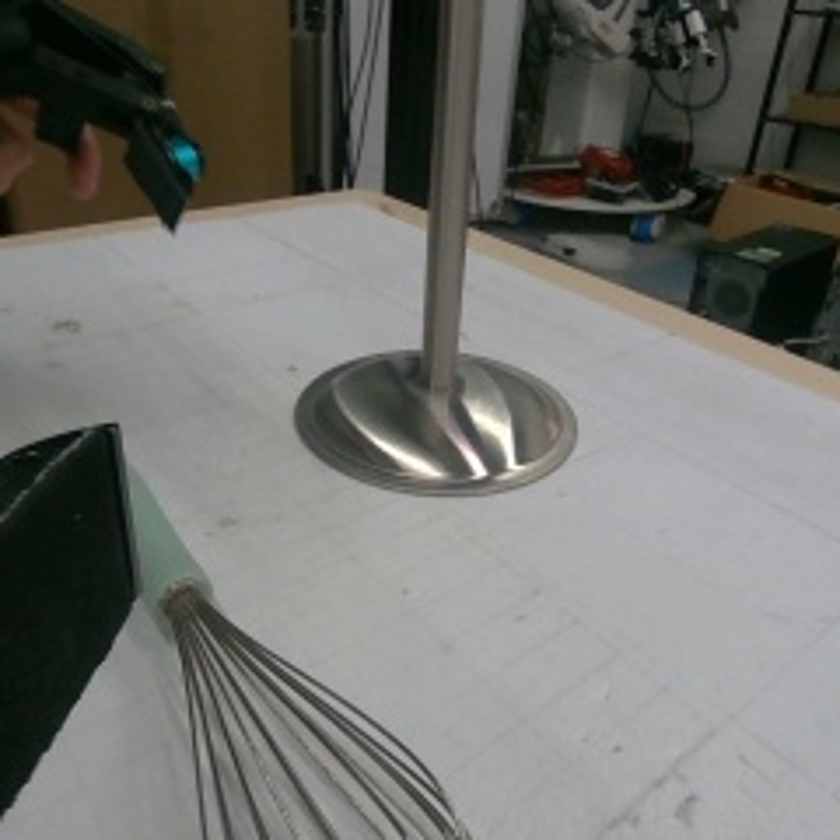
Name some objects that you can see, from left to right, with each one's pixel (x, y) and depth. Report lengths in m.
- whisk: [278, 750]; 0.224 m
- metal paper towel holder: [435, 418]; 0.378 m
- black computer tower: [768, 285]; 1.611 m

